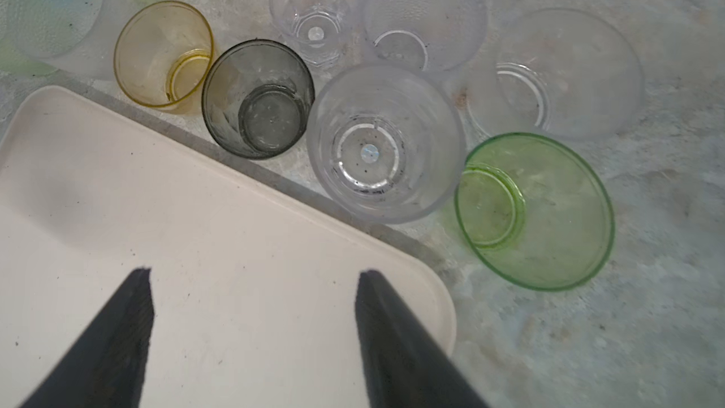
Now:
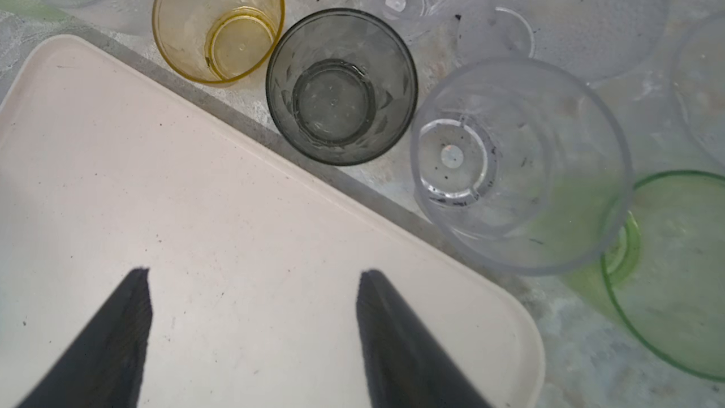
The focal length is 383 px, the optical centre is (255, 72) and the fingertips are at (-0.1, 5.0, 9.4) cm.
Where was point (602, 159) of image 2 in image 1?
[449, 131]
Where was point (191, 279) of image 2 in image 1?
[162, 285]
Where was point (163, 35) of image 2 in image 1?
[124, 75]
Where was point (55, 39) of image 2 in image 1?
[41, 90]
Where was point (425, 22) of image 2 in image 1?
[339, 47]
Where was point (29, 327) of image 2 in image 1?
[21, 346]
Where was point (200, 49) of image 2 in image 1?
[162, 87]
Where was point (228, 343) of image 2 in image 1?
[196, 338]
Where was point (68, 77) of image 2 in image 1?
[52, 122]
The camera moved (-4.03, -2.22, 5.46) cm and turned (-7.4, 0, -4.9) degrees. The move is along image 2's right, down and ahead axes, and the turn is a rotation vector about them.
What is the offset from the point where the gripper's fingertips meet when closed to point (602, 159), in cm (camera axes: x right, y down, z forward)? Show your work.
Same point in image 1: (449, 131)
Lens distortion: small
Corrected for the turn = (449, 131) rotated by (7.4, 0, 4.9) degrees = (443, 97)
Parallax in x = 443 - 602 = -159 px
Pixels from centre = 443 - 255 = 188 px
Depth = (focal length · move right - pixels from centre · move ahead) / parallax = (383 · (-4.03) - 188 · 5.46) / (-159) = (-1543.49 - 1026.48) / (-159) = -2569.97 / (-159) = 16.2 cm
Right of the camera ≈ 14.8 cm
Down from the camera ≈ 3.4 cm
From the fingertips = (right, down, depth) - fingertips = (14.8, 3.4, 16.2) - (-0.1, 5.0, 9.4) = (14.9, -1.6, 6.8) cm
Is that point where the fingertips would close? no
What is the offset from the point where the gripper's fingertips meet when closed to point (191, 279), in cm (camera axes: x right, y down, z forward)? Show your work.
Same point in image 1: (162, 285)
Lens distortion: small
Corrected for the turn = (162, 285) rotated by (7.4, 0, 4.9) degrees = (153, 216)
Parallax in y = 216 - 279 = -63 px
Pixels from centre = 216 - 72 = 144 px
Depth = (focal length · move down - pixels from centre · move ahead) / parallax = (383 · (-2.22) - 144 · 5.46) / (-63) = (-850.26 - 786.24) / (-63) = -1636.5 / (-63) = 26.0 cm
Right of the camera ≈ -4.3 cm
Down from the camera ≈ 13.2 cm
From the fingertips = (right, down, depth) - fingertips = (-4.3, 13.2, 26.0) - (-0.1, 5.0, 9.4) = (-4.2, 8.2, 16.6) cm
Is that point where the fingertips would close? no
